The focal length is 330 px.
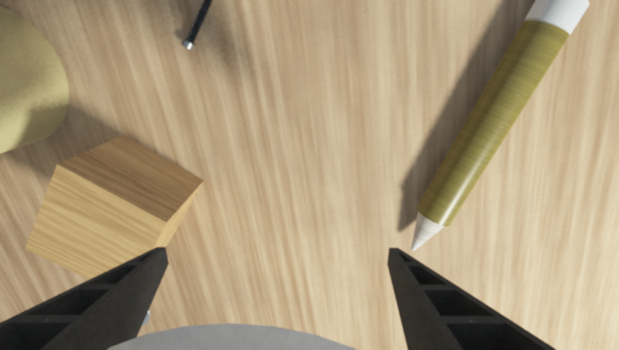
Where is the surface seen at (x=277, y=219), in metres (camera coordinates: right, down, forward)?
(-0.018, 0.025, 0.185)

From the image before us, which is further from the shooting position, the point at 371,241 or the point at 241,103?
the point at 371,241

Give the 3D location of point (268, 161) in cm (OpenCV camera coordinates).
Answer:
(-2.1, -0.7, 17.3)

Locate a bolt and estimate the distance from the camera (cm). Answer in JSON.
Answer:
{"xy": [196, 25], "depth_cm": 14.6}

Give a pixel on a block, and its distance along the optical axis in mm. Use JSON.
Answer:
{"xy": [110, 207], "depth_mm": 133}

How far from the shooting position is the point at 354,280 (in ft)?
0.65

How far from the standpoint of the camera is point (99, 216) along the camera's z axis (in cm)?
13.5

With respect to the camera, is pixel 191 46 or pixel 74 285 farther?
pixel 74 285

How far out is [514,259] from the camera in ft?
0.62

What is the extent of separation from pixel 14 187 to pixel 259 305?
0.508 ft

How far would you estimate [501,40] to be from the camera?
14.9 cm

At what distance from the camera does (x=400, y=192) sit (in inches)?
6.97

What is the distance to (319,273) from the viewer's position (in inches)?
7.77

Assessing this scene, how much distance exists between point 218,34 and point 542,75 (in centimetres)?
14.2

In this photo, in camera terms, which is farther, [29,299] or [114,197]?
[29,299]

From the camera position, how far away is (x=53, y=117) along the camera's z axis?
6.26 inches

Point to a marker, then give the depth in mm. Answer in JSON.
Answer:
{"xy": [496, 111], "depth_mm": 143}

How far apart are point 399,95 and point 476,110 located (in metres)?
0.04

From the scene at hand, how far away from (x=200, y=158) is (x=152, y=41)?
5.9 cm

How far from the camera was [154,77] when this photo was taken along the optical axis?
0.522 feet
